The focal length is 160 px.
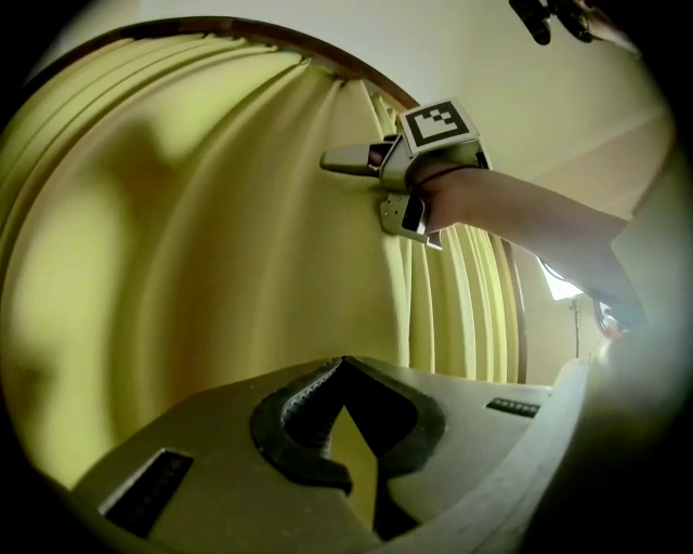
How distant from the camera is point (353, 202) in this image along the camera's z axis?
0.632 feet

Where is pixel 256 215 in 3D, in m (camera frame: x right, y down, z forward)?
(-0.107, -0.072, 0.177)

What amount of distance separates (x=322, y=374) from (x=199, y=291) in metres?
0.168

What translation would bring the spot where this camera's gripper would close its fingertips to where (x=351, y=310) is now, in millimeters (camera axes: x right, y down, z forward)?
(-2, -19, 51)

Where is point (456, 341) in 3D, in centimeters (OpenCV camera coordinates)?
(29.4, 17.4, 36.7)

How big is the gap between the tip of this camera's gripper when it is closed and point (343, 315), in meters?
0.052

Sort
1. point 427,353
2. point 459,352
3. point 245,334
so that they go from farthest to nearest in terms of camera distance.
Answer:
point 459,352, point 427,353, point 245,334

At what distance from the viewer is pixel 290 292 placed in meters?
0.159

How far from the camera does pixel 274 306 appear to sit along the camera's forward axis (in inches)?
6.12

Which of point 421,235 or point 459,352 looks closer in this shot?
point 421,235

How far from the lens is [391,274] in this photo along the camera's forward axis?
0.568ft

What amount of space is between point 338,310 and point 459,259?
0.450 meters

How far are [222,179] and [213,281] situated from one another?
0.148m

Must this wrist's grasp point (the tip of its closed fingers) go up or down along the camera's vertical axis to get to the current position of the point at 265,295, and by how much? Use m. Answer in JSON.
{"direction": "up", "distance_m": 0.033}

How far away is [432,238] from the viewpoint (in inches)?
6.54

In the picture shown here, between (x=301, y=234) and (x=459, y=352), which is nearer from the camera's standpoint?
(x=301, y=234)

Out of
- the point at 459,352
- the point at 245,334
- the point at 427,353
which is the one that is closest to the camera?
the point at 245,334

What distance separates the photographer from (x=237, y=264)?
0.160 m

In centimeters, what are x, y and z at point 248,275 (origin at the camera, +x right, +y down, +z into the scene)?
(-10.2, -0.1, 15.9)

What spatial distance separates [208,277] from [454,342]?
52.2 cm

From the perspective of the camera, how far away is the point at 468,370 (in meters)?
0.333

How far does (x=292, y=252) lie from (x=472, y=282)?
720 millimetres

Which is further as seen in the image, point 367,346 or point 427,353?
point 427,353

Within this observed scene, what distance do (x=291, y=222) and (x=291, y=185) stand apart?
0.189ft

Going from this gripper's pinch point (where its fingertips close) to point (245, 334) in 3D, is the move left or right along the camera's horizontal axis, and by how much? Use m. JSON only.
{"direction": "left", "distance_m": 0.111}

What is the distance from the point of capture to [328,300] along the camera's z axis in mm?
161

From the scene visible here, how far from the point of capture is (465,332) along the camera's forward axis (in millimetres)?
366
